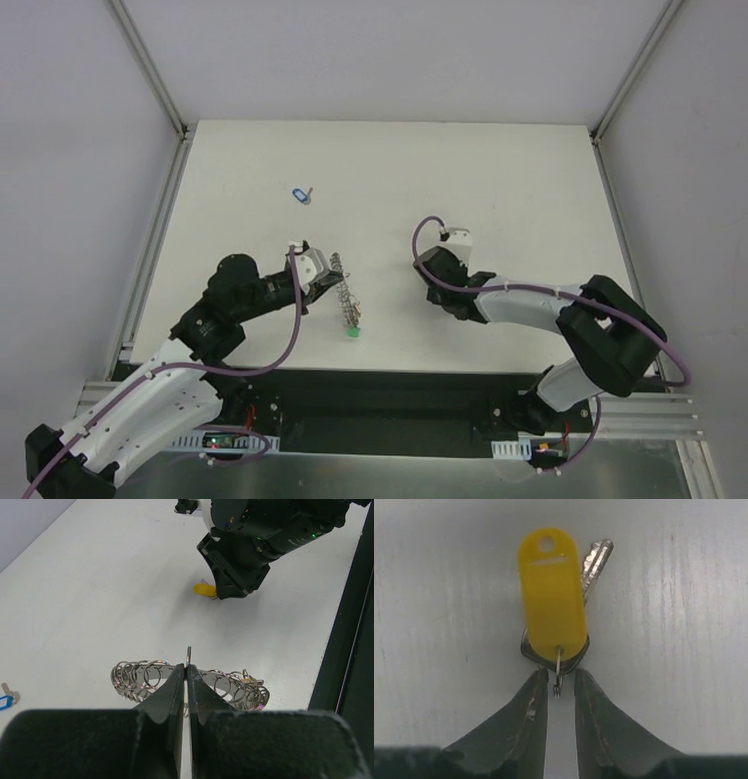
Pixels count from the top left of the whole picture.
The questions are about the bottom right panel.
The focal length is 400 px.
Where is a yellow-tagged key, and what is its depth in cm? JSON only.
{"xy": [554, 592], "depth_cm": 14.0}
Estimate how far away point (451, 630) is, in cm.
15.4
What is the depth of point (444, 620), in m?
0.154
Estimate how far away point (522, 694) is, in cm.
11.6
